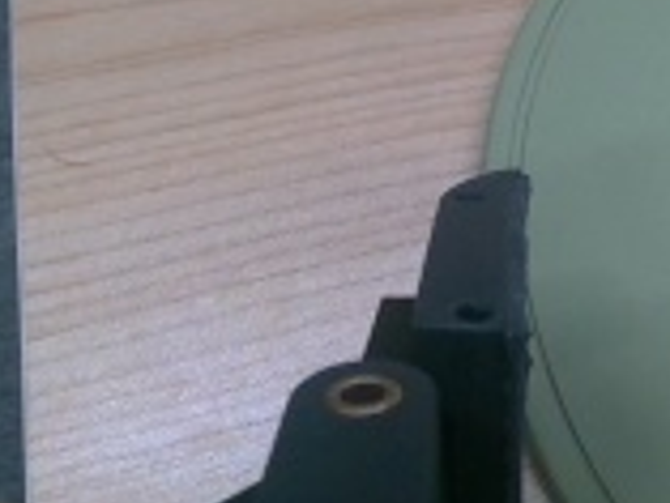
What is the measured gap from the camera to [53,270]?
145 millimetres

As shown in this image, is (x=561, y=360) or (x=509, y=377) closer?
(x=509, y=377)

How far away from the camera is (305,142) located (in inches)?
5.71

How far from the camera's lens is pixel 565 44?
0.143 m

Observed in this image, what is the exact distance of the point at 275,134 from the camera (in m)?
0.146

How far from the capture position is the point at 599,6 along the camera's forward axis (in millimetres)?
144

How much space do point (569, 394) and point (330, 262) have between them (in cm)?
4.0

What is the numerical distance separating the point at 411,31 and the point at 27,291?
2.73 inches

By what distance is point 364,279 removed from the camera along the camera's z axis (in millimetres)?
137

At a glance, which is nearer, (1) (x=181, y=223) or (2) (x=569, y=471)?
(2) (x=569, y=471)

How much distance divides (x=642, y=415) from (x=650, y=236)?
0.026m

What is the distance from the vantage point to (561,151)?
137 mm

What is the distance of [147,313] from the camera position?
0.140 m

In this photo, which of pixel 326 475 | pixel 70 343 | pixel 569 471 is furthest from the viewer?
pixel 70 343

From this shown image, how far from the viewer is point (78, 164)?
150 mm

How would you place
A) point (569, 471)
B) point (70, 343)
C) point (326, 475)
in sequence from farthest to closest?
1. point (70, 343)
2. point (569, 471)
3. point (326, 475)

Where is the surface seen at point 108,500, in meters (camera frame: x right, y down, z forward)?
(-0.029, 0.033, 0.132)

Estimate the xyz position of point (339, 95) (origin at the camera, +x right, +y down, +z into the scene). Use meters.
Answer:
(0.001, -0.025, 0.147)

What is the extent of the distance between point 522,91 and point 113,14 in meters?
0.068

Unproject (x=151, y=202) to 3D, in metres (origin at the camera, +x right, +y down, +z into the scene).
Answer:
(-0.026, -0.008, 0.146)

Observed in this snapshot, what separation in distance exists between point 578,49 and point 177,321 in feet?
0.242

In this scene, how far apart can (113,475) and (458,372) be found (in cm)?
7.4

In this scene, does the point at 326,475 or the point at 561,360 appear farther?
the point at 561,360
